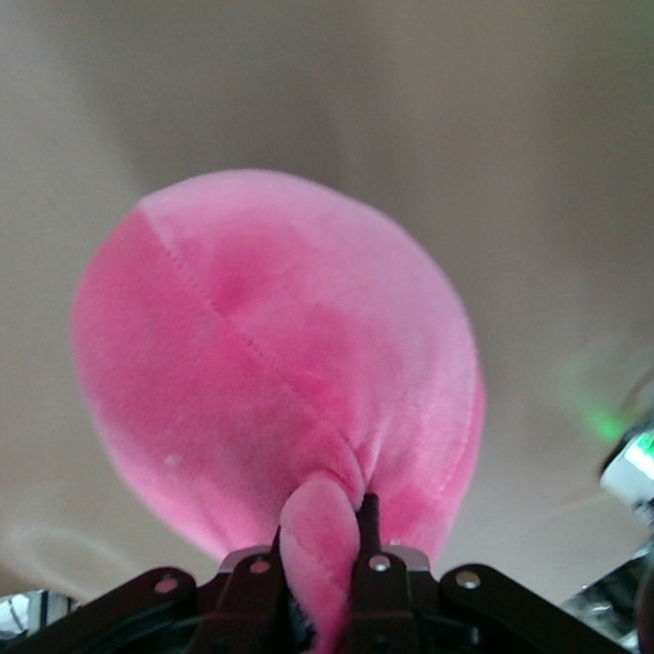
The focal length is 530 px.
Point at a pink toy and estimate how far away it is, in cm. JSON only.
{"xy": [277, 364], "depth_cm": 19.8}
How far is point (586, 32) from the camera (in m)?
0.546
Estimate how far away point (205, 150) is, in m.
0.453
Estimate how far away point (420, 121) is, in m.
0.524
